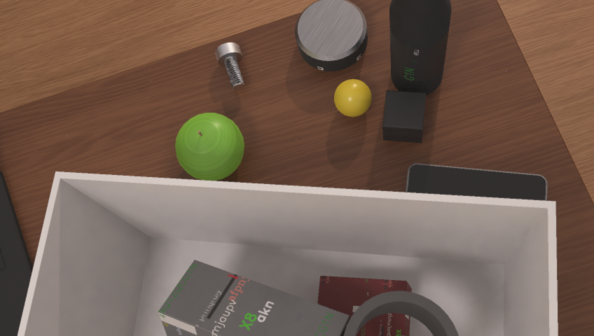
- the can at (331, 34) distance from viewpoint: 0.774 m
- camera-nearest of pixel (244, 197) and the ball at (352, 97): Pixel (244, 197)
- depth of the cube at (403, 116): 0.718 m
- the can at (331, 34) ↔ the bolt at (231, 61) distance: 0.124 m
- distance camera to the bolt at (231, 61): 0.797 m
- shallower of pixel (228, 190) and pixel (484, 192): Pixel (228, 190)
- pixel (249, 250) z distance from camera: 0.736 m
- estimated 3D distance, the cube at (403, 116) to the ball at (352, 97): 0.061 m
